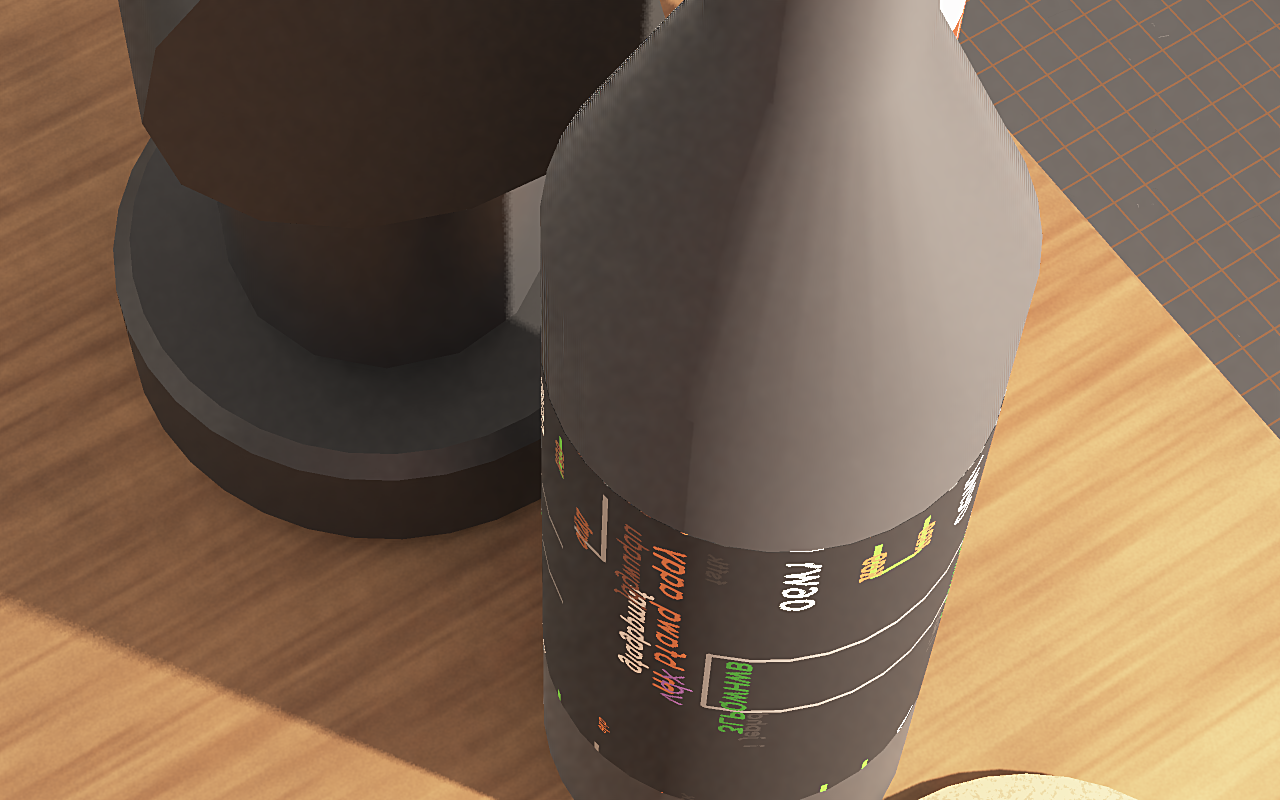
I'm trying to figure out if point x=333, y=348 or point x=871, y=246 is closer to the camera. Which?
Point x=871, y=246

In three-dimensional space, how far apart are point x=91, y=414 and point x=970, y=99?
282 millimeters

Point x=91, y=414 is how far from the camera?
617 millimeters

What's the range from the camera to point x=970, y=99?
393 millimeters

What's the distance to point x=678, y=731 from the camera position?
507 millimeters

